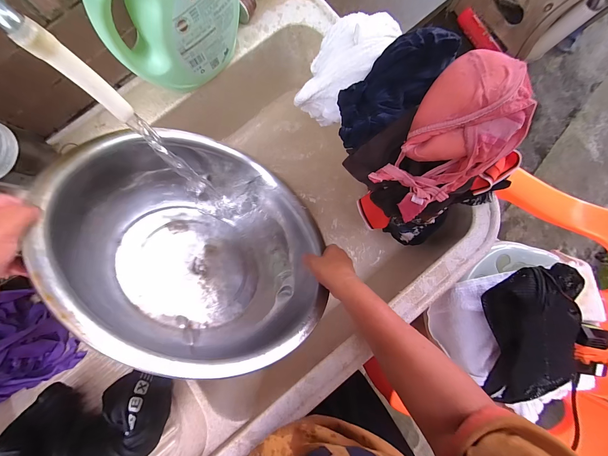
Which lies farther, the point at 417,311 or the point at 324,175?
the point at 324,175

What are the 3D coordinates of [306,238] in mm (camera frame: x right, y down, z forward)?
(5, 20, 524)

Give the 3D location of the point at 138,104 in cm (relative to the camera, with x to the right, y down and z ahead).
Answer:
(-27.4, -20.5, 43.5)

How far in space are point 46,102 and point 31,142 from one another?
2.53 inches

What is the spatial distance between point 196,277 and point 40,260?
0.743 feet

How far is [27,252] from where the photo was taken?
24.9cm

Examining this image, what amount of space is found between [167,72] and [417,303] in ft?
1.689

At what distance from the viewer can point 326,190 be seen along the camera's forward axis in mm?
616

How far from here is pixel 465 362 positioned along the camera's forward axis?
439 millimetres

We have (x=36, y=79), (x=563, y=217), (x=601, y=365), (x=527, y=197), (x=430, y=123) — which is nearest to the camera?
(x=430, y=123)

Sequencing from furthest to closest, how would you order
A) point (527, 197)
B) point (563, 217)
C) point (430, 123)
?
point (527, 197) > point (563, 217) > point (430, 123)

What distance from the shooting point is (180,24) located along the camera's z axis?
13.10 inches

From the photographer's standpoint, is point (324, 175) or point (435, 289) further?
point (324, 175)

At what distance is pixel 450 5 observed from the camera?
3.586 feet

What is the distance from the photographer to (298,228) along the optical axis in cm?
53.1

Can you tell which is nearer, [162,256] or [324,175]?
[162,256]

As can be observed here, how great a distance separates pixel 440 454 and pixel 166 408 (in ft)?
1.285

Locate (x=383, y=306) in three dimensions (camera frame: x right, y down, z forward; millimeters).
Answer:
(108, 106, 354)

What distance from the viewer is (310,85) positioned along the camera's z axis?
425 millimetres

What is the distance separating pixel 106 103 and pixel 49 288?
0.206 m

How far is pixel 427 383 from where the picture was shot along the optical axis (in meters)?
0.287

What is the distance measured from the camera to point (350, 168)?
42.0 cm

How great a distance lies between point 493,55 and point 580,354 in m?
0.459
